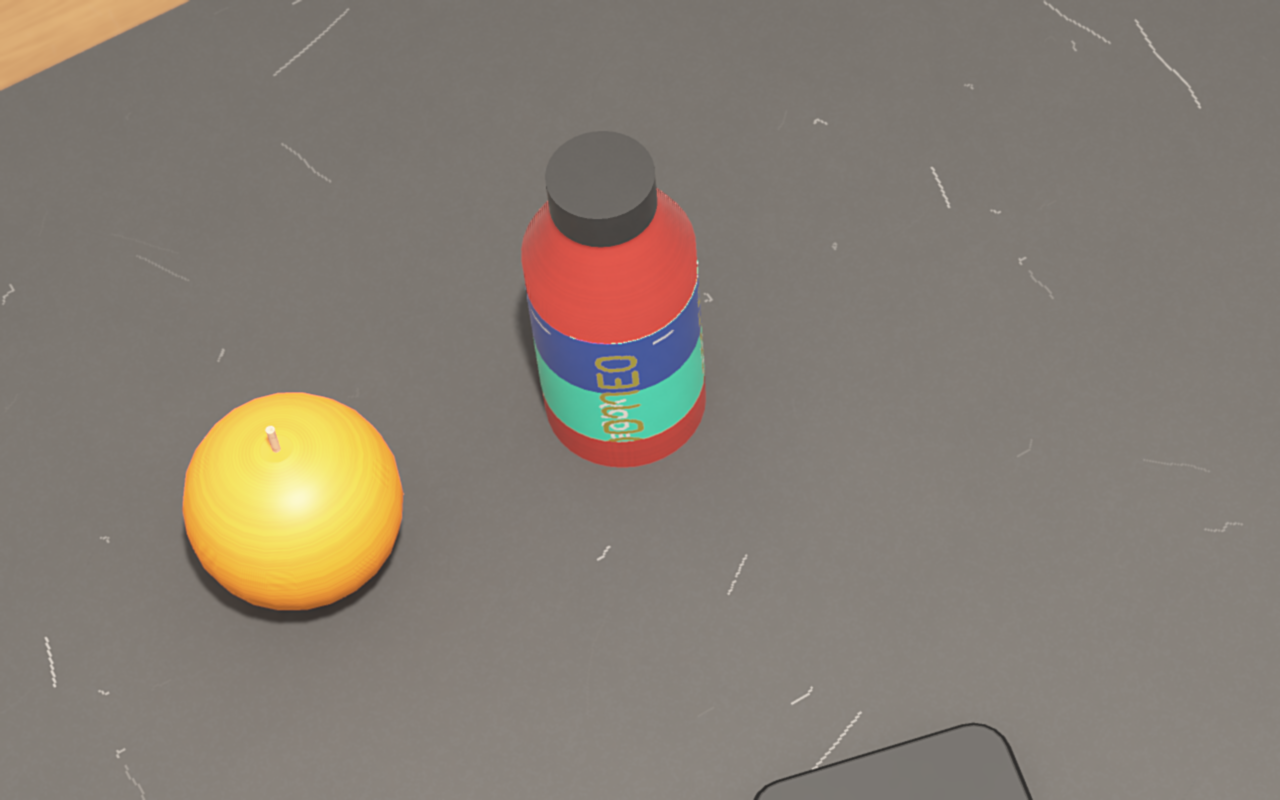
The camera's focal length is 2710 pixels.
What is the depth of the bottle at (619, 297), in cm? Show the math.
Physical span: about 4.8 cm
Edge pixels: (528, 305), (698, 292)
Span in pixels = sqrt((698 - 528)^2 + (305 - 292)^2) = 170 px
Depth = focal length * physical span / span in pixels = 2710 * 4.8 / 170 = 76.5 cm
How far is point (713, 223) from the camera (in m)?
0.863
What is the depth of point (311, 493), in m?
0.753
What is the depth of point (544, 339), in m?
0.775
